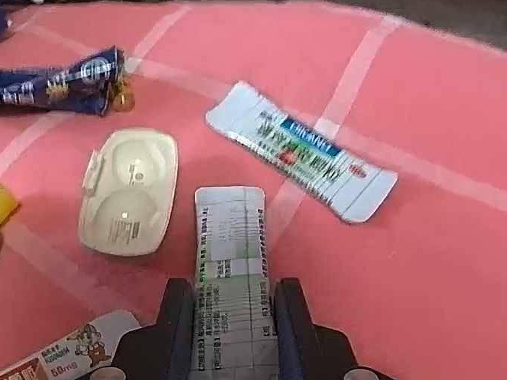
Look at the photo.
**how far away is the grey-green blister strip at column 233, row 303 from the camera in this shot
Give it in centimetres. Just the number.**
12.1

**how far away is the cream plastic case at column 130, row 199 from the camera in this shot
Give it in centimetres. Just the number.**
14.8

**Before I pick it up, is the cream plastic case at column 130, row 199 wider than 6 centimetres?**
No

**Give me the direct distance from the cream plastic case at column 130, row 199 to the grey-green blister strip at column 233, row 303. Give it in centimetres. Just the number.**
5.0

